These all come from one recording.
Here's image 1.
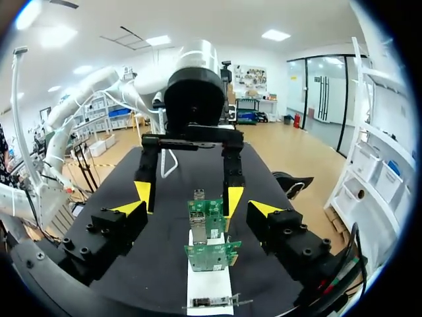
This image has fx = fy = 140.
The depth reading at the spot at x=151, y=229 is 0.30 m.
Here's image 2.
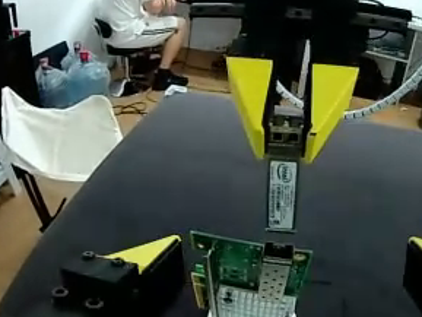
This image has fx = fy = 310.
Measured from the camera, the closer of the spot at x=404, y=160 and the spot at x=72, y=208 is the spot at x=72, y=208.
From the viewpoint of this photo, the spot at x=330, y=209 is 0.37 m away.
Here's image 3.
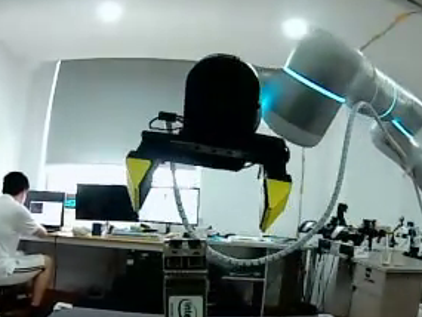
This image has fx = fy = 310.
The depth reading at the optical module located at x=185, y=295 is 0.10 m.
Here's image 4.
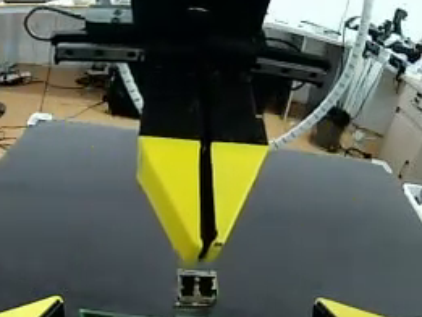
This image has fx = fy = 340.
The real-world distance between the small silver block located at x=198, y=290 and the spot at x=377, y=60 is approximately 2.38 m.
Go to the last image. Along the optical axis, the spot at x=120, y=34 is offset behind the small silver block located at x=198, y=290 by 0.03 m.
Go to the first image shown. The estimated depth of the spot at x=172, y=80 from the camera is 0.13 m.
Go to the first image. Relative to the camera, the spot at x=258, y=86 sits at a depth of 3.68 m.
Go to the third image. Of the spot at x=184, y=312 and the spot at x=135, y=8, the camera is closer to the spot at x=184, y=312.
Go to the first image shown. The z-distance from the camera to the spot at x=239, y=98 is 3.60 m.
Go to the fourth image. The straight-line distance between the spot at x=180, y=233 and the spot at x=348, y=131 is 2.71 m.
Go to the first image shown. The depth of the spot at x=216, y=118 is 0.17 m.
